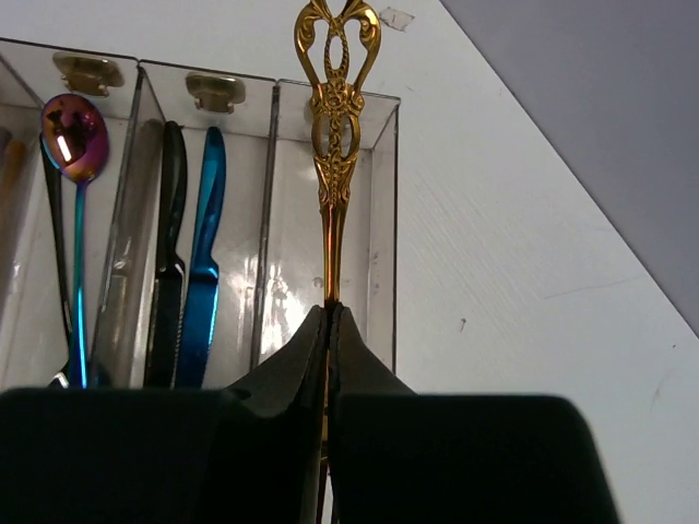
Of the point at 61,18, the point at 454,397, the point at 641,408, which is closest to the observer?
the point at 454,397

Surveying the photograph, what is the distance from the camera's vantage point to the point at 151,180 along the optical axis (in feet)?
0.959

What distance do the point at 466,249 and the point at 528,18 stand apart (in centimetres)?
18.6

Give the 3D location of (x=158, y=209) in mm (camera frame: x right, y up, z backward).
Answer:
(-129, 40, -287)

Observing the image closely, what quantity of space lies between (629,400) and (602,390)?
0.084ft

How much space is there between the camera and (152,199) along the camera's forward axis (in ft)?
0.961

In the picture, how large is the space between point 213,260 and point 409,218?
0.148 m

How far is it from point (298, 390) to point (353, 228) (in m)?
0.247

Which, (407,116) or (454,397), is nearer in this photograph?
(454,397)

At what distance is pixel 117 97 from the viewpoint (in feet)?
0.916

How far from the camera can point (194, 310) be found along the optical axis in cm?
27.7

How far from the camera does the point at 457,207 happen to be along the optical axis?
1.119 feet

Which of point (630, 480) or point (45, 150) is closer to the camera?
point (45, 150)

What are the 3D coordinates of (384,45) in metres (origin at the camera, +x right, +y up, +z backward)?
(0.030, 0.190, -0.362)

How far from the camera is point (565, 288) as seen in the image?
34.6 centimetres

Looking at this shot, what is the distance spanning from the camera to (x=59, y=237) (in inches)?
10.76

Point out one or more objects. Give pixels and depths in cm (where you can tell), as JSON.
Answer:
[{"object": "clear tray", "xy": [382, 218]}, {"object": "gold fork", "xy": [336, 131], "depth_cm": 13.1}]

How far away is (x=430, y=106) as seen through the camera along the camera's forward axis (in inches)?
14.07
